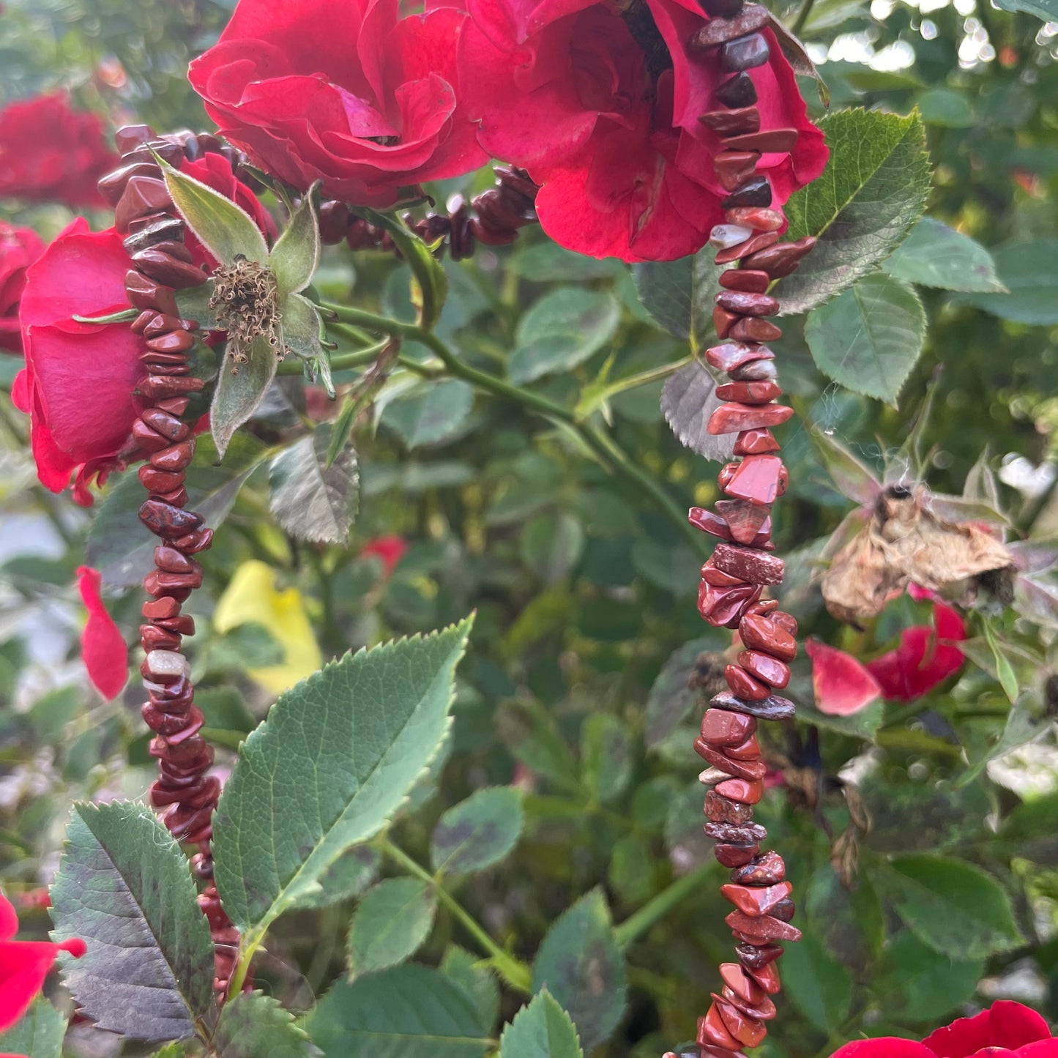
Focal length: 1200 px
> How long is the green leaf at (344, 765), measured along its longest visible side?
4.9 centimetres
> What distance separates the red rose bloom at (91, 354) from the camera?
16.4 centimetres
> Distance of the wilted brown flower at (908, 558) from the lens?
18.0 centimetres
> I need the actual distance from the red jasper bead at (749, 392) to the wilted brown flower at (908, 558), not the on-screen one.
4.8 centimetres
